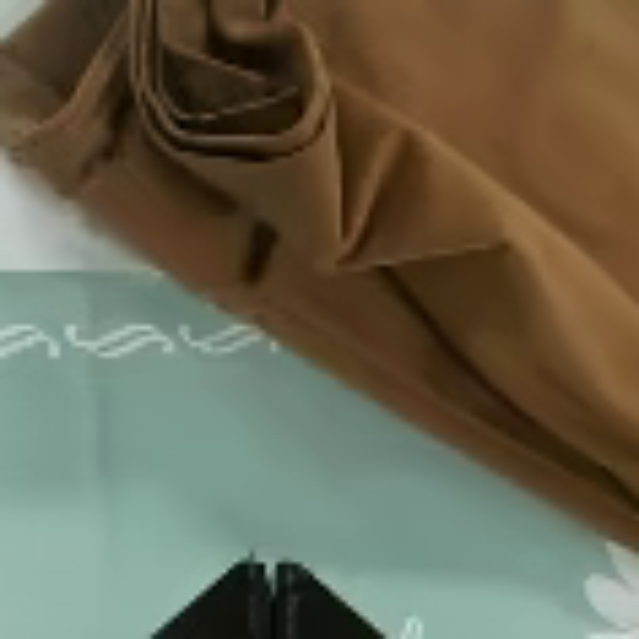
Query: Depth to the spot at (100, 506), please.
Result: 34.8 cm
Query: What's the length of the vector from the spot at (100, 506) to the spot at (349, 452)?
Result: 8.4 cm
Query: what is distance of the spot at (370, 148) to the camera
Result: 38.5 cm
